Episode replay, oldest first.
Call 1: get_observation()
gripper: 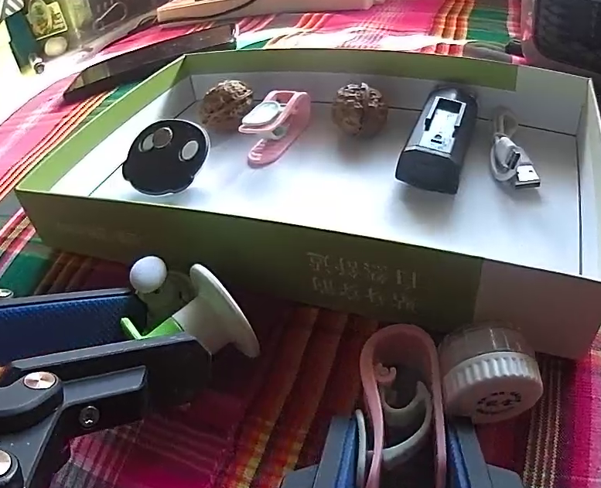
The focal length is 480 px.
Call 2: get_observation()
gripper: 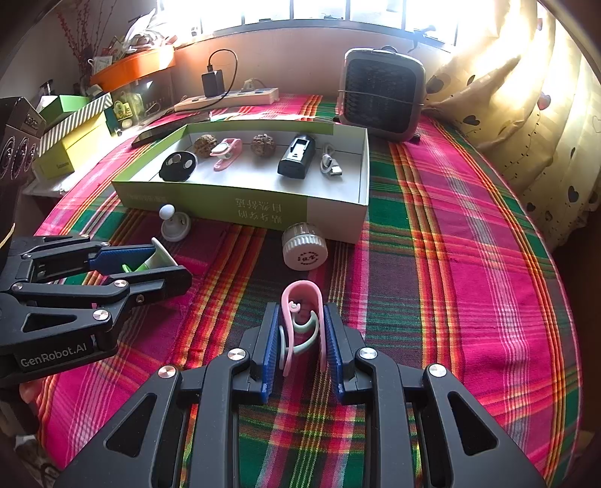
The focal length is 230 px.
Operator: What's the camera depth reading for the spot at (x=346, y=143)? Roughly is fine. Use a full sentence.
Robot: The photo places the spot at (x=346, y=143) at a depth of 0.24 m.
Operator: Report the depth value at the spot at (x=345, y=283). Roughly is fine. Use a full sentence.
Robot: In camera coordinates, the spot at (x=345, y=283) has a depth of 0.14 m.
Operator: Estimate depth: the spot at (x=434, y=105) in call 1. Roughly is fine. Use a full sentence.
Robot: The camera sees the spot at (x=434, y=105) in call 1 at a depth of 0.20 m.
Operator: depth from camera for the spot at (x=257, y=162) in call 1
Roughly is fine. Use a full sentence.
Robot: Seen from the camera, the spot at (x=257, y=162) in call 1 lies at a depth of 0.23 m.
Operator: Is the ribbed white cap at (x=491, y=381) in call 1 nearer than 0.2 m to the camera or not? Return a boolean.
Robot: True
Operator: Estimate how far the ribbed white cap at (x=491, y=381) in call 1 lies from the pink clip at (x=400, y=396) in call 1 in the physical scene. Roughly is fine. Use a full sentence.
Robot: The pink clip at (x=400, y=396) in call 1 and the ribbed white cap at (x=491, y=381) in call 1 are 0.03 m apart.
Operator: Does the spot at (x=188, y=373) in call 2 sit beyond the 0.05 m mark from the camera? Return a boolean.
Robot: True
